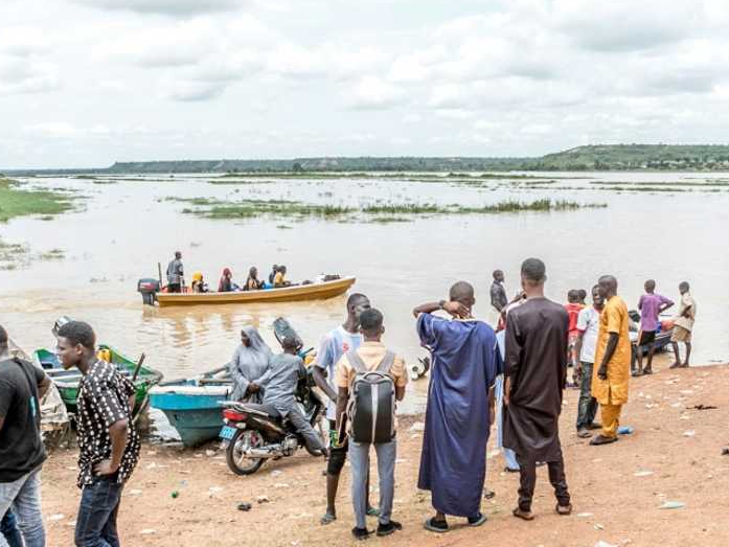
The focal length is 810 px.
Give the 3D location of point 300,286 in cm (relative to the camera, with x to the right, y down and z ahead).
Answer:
(-171, 34, 2163)

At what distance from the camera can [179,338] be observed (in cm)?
1822

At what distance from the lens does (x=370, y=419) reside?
503 cm

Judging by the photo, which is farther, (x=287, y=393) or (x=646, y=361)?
(x=646, y=361)

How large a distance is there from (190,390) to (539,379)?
15.0 ft

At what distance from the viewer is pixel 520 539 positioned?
515 cm

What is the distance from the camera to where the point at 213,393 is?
28.5 feet

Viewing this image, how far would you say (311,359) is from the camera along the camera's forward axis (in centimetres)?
970

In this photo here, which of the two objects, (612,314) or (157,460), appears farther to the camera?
(157,460)

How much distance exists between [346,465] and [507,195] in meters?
69.6

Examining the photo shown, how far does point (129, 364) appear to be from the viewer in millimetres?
10366

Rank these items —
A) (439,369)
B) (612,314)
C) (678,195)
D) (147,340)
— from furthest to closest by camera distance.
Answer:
1. (678,195)
2. (147,340)
3. (612,314)
4. (439,369)

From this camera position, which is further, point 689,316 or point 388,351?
point 689,316

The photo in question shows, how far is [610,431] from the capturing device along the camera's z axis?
767 cm

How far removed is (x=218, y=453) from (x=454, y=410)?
4.52 metres

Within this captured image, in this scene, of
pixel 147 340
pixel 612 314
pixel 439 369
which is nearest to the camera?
pixel 439 369

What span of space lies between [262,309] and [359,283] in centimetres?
567

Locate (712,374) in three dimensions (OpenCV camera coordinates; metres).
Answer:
(4.55, 1.33, 10.69)

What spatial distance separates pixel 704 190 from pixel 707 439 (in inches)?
3018

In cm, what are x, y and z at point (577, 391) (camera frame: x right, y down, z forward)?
(291, 162, 1109)

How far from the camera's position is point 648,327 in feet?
39.8

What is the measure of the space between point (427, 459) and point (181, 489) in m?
3.08

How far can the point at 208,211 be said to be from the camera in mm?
57960
